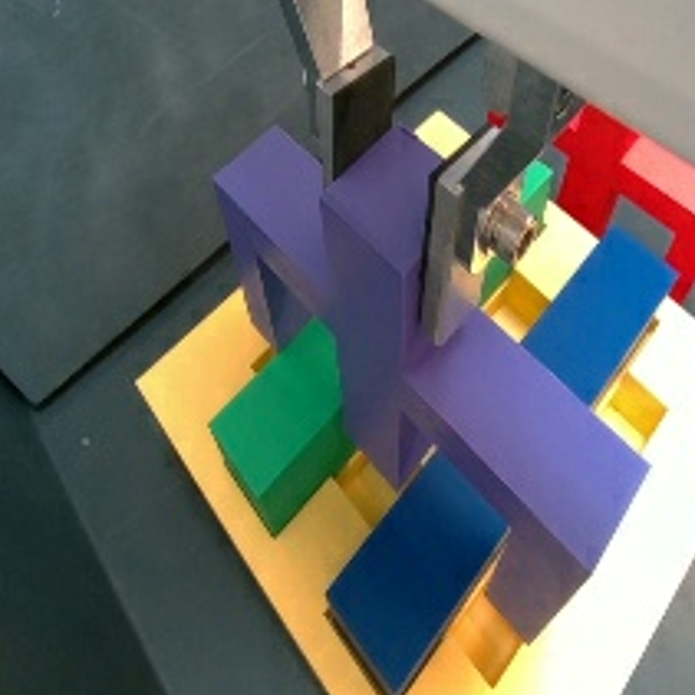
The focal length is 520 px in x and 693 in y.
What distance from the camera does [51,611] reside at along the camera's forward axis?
8.98 inches

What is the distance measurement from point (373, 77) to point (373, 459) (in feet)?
0.38

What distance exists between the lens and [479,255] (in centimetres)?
11.5

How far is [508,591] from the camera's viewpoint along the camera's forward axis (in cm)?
17.4

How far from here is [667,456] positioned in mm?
233

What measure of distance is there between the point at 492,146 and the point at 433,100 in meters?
0.35

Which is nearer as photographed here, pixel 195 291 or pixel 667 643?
pixel 667 643

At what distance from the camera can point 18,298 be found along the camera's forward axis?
31.2 centimetres

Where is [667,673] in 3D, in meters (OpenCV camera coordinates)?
(0.156, 0.119, 0.241)

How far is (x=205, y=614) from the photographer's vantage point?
267 mm

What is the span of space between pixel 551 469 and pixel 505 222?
56 millimetres

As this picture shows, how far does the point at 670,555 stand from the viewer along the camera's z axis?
0.700 ft

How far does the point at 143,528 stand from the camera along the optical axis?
0.29 meters

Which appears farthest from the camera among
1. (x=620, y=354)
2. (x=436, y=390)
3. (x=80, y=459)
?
(x=80, y=459)

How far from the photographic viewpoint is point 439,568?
18.8 centimetres

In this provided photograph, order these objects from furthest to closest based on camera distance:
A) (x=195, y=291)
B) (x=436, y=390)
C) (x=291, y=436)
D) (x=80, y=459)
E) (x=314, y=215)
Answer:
(x=195, y=291)
(x=80, y=459)
(x=291, y=436)
(x=314, y=215)
(x=436, y=390)

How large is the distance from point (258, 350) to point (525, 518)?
0.17 m

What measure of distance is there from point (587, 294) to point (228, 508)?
0.603 ft

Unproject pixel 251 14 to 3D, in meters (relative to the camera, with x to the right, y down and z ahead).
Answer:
(-0.066, -0.174, 0.366)

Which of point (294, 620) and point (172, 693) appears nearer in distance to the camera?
point (294, 620)

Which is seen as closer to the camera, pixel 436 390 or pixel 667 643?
pixel 436 390

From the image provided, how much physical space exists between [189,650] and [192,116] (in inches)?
9.83

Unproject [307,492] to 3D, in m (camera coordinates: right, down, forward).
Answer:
(-0.017, 0.048, 0.229)
